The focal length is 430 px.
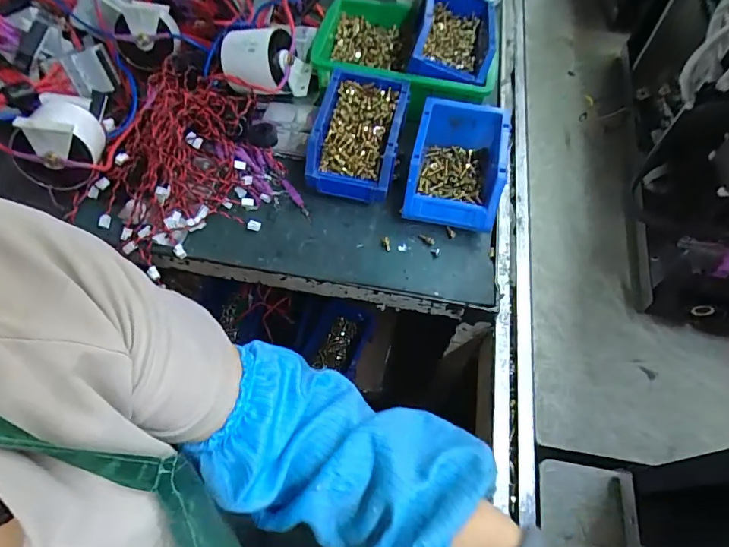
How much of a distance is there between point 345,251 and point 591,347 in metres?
0.30

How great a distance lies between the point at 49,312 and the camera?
19.0cm

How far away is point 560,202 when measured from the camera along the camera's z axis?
0.60 metres

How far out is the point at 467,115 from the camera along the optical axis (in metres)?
0.56

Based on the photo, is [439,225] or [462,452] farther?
[439,225]

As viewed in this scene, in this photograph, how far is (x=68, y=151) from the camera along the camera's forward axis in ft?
1.58

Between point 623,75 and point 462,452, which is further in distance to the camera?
point 623,75

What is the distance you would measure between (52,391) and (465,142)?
535 millimetres

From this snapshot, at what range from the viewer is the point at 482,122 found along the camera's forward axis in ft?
1.85

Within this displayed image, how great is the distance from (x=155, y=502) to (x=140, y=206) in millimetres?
396

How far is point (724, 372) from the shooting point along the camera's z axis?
469 mm

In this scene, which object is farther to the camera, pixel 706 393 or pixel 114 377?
pixel 706 393

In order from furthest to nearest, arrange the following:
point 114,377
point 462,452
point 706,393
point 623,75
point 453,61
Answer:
point 623,75 → point 453,61 → point 706,393 → point 462,452 → point 114,377

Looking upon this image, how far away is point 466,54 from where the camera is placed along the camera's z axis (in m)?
0.63

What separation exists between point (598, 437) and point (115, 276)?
17.55 inches

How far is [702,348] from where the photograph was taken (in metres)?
0.48

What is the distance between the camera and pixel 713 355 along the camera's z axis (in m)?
0.48

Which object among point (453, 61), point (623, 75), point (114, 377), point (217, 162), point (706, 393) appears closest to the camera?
point (114, 377)

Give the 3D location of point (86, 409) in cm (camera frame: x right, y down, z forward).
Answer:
(-12.5, 6.1, 19.5)

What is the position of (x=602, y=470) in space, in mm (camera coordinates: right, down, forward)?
(229, 189, 417)

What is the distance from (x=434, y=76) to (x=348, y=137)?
6.07 inches

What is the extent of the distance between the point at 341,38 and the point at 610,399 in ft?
1.98

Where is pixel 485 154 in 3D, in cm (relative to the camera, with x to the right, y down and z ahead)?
(16.0, -15.7, 57.4)
